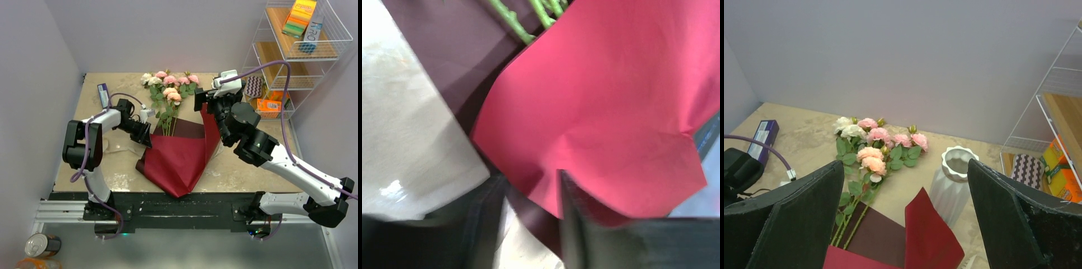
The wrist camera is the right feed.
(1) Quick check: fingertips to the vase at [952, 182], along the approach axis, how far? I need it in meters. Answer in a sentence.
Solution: In the pointing direction, the distance still to close between the jaws and the vase at [952, 182] is 0.110m.
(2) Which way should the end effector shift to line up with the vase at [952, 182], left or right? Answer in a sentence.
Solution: The vase at [952, 182] is positioned to the gripper's right.
